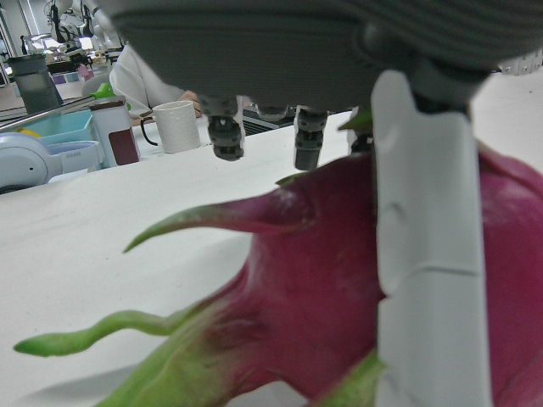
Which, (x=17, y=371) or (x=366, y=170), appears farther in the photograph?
(x=17, y=371)

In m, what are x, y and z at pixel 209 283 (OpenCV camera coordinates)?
(-0.040, 0.052, 0.247)

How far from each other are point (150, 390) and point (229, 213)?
57 millimetres

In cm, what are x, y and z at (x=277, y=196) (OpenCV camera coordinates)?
(0.1, -0.2, 12.0)

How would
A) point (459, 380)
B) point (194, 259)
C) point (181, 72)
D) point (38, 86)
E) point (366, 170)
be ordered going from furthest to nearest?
point (38, 86) > point (194, 259) > point (366, 170) > point (181, 72) > point (459, 380)

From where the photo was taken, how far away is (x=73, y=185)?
1.495 ft

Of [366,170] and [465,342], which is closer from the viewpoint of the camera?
[465,342]

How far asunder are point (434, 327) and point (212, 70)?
69mm

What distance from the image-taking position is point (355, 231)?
0.348ft

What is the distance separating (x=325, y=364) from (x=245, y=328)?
26 millimetres

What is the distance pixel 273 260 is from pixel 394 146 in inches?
2.16

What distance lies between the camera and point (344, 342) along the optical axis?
0.345 feet

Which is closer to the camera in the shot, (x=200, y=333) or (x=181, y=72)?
(x=181, y=72)

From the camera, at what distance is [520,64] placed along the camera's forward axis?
2.204ft

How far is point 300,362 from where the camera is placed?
11.1 centimetres

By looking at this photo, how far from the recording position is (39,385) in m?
0.189

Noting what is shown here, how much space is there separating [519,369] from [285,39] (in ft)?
0.293

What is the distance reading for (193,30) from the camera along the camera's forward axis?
0.078 metres

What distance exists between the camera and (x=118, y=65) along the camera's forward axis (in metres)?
1.194

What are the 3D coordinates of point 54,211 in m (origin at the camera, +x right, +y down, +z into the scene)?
(-0.218, 0.010, 0.391)

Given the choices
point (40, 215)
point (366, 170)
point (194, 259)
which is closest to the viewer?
point (366, 170)

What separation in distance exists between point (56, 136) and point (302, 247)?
64.2 cm

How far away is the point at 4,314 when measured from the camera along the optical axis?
9.69 inches
